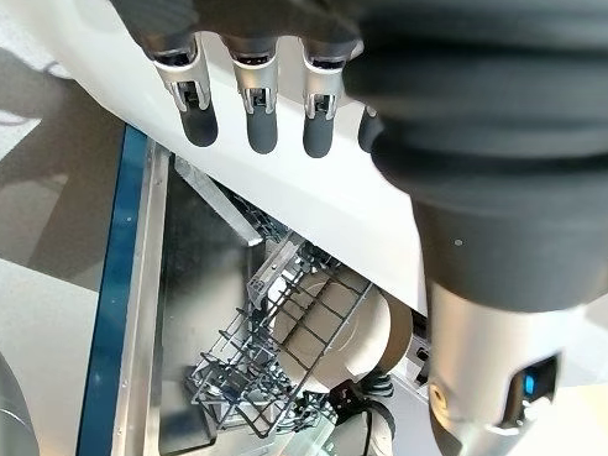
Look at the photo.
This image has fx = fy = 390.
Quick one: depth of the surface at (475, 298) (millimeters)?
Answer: 78 millimeters.
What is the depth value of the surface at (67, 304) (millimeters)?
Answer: 872 millimeters.
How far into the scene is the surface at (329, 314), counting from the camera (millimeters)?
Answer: 514 millimeters.
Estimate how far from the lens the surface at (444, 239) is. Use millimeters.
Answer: 73 millimeters.
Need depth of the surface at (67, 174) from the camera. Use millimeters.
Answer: 704 millimeters.
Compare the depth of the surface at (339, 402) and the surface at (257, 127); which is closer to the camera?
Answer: The surface at (257, 127).
